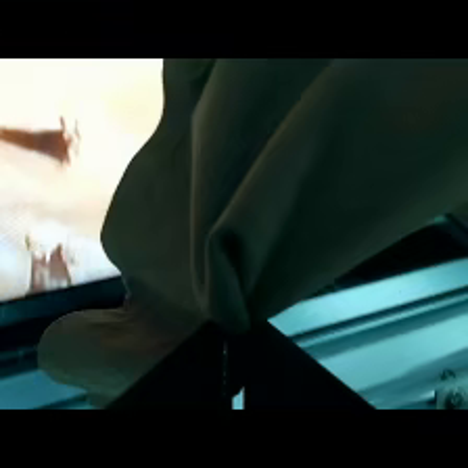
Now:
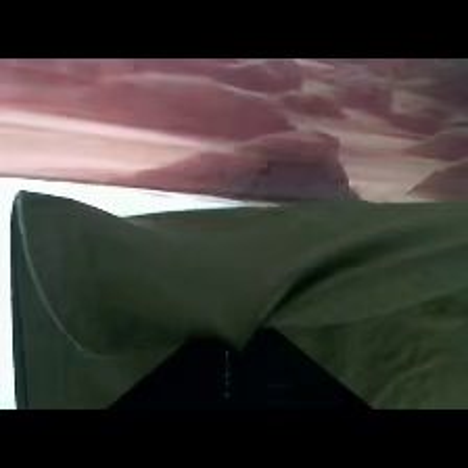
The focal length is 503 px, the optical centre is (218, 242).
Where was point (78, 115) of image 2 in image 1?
out of view
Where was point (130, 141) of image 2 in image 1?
out of view
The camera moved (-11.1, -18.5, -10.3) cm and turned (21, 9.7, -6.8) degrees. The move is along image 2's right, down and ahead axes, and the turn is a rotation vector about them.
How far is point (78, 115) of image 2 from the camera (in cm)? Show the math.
In image 1: out of view, so can't triangulate
Estimated depth: about 26.7 cm
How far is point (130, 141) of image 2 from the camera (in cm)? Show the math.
In image 1: out of view, so can't triangulate
Estimated depth: about 28.1 cm
